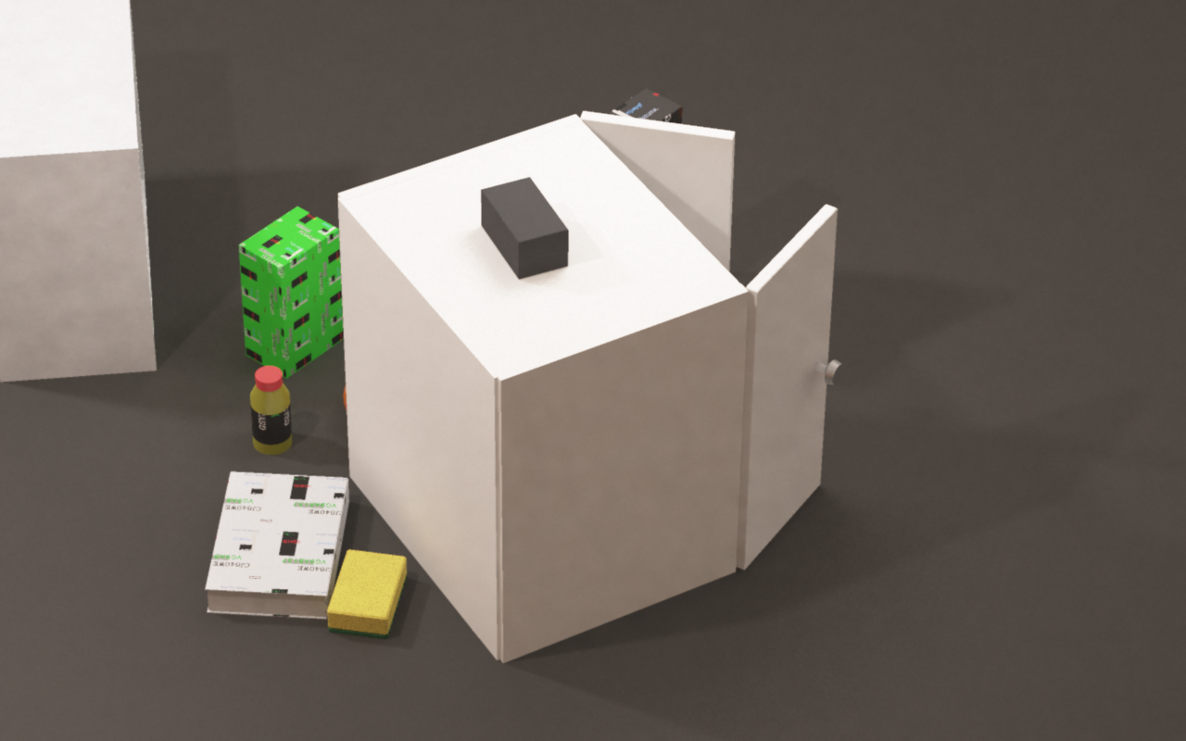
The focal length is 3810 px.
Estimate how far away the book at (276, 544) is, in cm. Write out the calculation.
Real span ≈ 13.7 cm
Edges: (215, 542), (340, 548)
Span in the image = √((340 − 215)² + (548 − 542)²) = 125 px
Distance from the camera = focal length × real span ÷ span in the image = 3810 × 13.7 ÷ 125 = 417.6 cm
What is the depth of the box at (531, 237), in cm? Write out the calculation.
Real span ≈ 11.2 cm
Edges: (495, 185), (554, 269)
Span in the image = √((554 − 495)² + (269 − 185)²) = 103 px
Distance from the camera = focal length × real span ÷ span in the image = 3810 × 11.2 ÷ 103 = 414.3 cm
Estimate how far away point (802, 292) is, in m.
4.029
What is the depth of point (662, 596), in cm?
412.9
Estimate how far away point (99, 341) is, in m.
4.388
